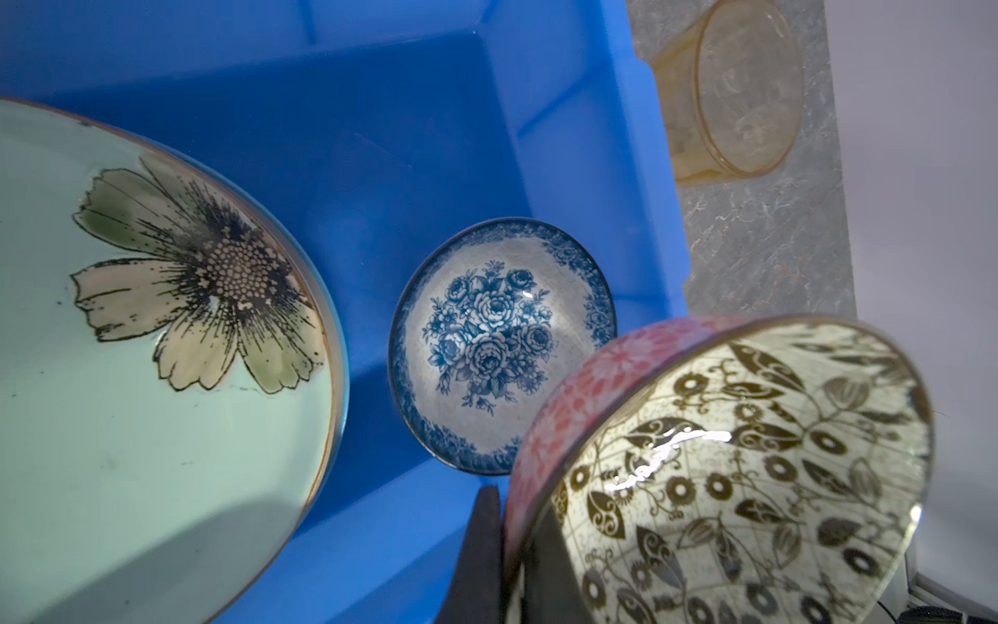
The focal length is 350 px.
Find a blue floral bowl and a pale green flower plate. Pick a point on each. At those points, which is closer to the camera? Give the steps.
Blue floral bowl: at (504, 315), depth: about 21.1 cm
Pale green flower plate: at (174, 362), depth: about 14.4 cm
Depths: 14.4 < 21.1
Answer: pale green flower plate
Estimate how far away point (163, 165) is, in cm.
12.9
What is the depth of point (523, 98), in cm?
19.3
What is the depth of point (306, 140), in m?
0.179
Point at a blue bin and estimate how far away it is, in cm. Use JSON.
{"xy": [400, 120], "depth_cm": 19.5}
